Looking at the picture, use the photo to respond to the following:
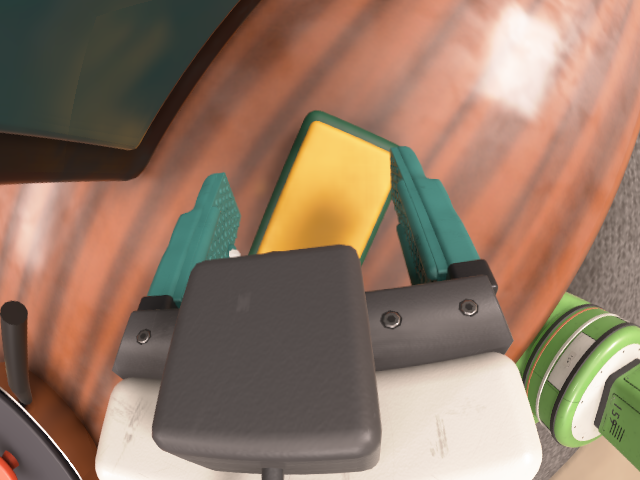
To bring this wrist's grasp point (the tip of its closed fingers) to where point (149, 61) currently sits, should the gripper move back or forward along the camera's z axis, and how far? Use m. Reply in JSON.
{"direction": "back", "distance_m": 0.036}

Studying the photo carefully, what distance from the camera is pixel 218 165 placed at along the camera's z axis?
21.5 centimetres

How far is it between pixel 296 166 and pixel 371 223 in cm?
5.4

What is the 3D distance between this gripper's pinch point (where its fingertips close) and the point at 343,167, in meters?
0.037

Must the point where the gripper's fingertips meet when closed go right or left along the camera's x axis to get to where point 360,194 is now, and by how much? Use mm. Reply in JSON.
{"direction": "right", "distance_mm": 28}

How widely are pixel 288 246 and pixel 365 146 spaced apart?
0.073 metres

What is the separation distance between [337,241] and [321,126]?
0.067 meters

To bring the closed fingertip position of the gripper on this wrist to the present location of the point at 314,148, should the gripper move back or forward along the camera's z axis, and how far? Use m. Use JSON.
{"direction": "forward", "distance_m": 0.026}

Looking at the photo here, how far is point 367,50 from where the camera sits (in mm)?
204

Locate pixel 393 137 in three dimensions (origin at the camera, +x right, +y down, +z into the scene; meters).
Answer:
(0.050, -0.070, 0.215)

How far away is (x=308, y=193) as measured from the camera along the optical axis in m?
0.186

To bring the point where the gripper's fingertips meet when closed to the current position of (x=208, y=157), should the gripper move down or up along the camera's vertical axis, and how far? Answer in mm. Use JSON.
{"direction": "up", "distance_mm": 30}

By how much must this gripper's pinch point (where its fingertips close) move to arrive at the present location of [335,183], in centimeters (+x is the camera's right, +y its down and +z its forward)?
(1.3, -0.5, 3.0)

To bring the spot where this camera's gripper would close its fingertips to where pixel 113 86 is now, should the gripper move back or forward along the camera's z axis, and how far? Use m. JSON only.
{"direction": "back", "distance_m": 0.047}

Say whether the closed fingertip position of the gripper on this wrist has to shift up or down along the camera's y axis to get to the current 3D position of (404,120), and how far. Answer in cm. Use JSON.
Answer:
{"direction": "up", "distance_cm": 5.5}

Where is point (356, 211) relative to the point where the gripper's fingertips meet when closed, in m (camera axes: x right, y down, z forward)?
(0.026, 0.011, 0.033)

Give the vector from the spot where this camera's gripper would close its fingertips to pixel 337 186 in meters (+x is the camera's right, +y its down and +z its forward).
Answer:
(0.015, -0.003, 0.030)

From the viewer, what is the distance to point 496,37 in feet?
0.663

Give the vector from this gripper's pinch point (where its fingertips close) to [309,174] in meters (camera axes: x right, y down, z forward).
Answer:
(-0.001, -0.010, 0.029)

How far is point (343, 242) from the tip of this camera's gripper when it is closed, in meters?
0.049
